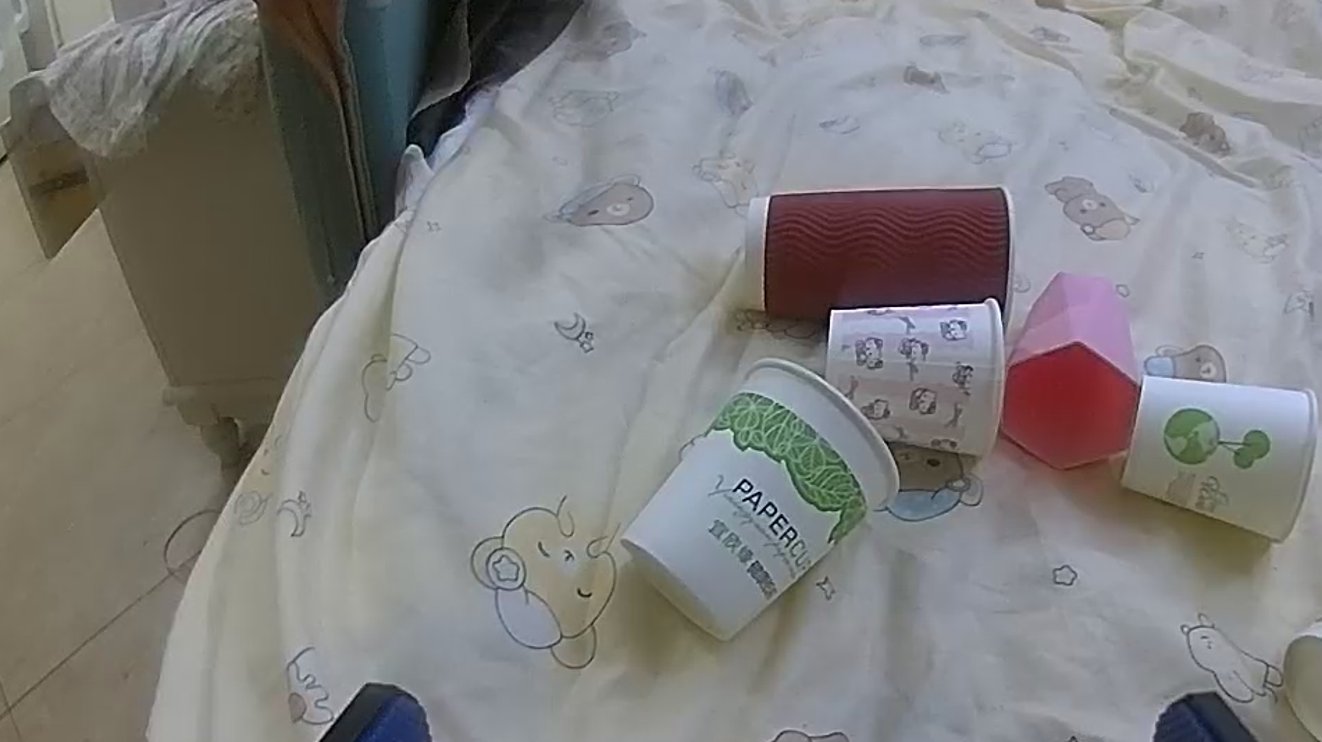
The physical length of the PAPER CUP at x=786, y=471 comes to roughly 0.090 meters.
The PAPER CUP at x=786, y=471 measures 0.059 meters across.
